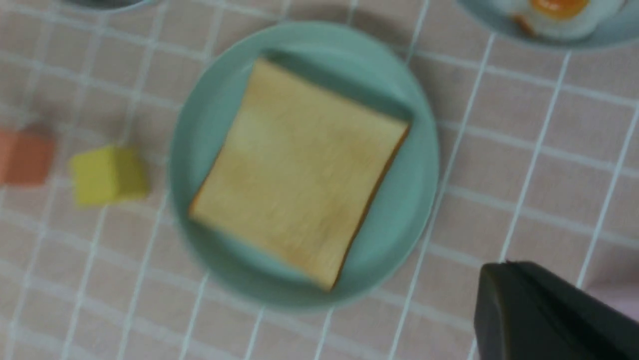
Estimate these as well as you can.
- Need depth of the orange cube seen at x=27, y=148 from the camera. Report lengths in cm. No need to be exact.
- About 34 cm.
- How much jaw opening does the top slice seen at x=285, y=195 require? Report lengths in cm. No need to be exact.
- About 11 cm.
